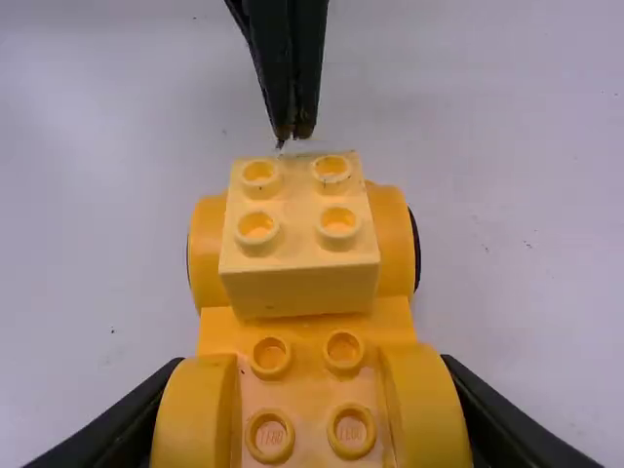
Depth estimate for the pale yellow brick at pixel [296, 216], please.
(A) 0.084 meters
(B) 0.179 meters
A
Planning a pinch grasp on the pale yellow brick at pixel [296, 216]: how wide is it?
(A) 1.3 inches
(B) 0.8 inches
A
